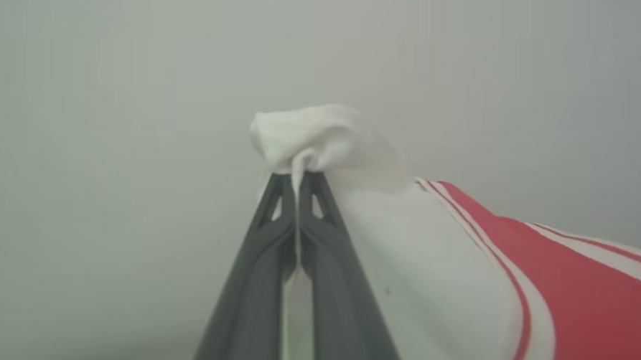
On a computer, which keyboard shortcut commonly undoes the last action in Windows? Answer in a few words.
Ctrl + Z
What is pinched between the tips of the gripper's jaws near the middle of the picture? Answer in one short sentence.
It is a piece of cloth.
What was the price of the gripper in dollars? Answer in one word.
Unknown
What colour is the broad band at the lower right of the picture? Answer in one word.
Red
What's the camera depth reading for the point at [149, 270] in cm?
roughly 51.4 centimeters
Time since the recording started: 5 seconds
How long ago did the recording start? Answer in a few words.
5 seconds ago
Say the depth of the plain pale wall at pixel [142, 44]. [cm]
roughly 38.7 centimeters
